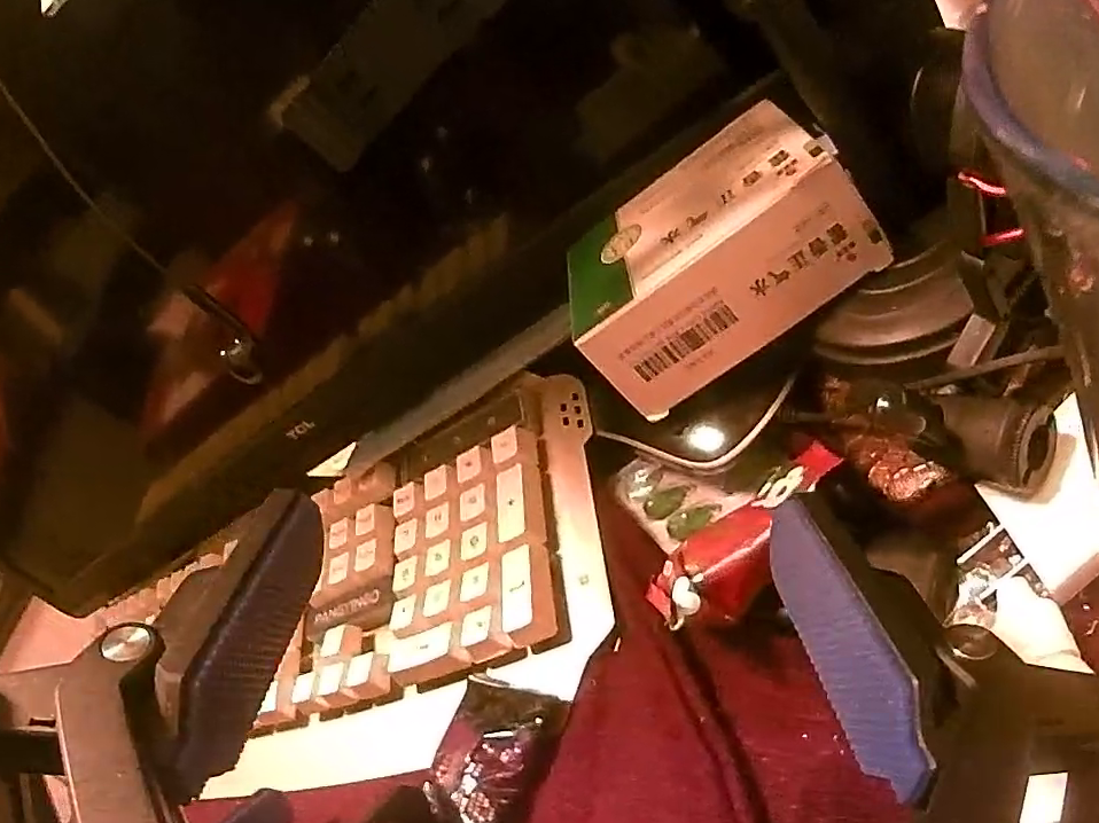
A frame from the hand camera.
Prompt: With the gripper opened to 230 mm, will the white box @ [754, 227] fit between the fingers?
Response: Yep.

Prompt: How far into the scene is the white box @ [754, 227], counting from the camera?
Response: The depth is 20.1 cm.

